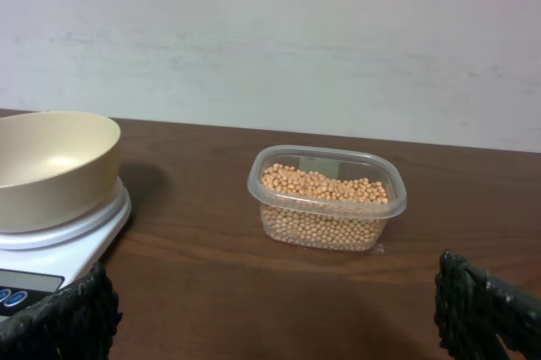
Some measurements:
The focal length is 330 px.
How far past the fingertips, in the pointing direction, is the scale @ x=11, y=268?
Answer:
~14.8 centimeters
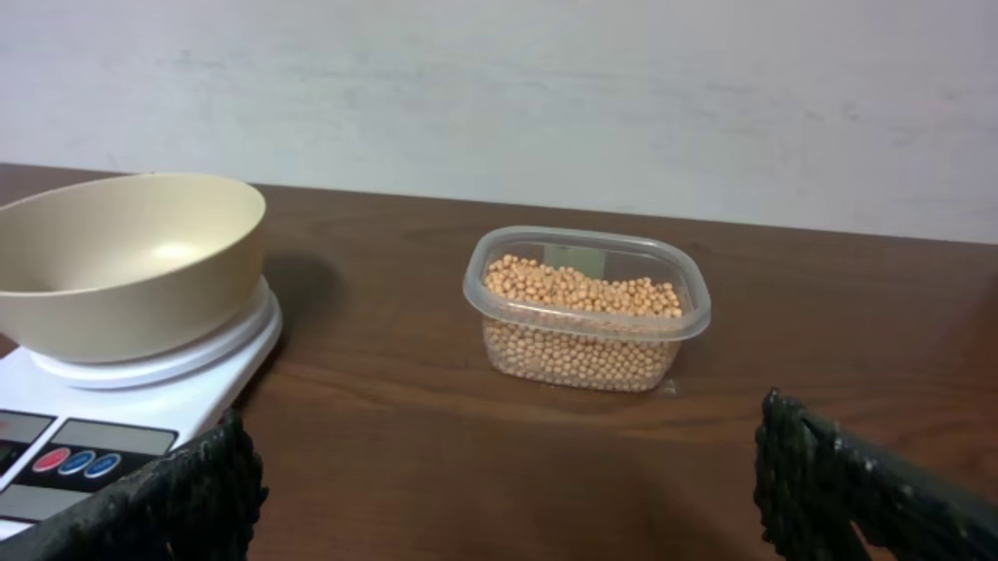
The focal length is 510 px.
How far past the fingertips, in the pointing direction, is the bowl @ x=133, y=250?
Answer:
~27.3 centimeters
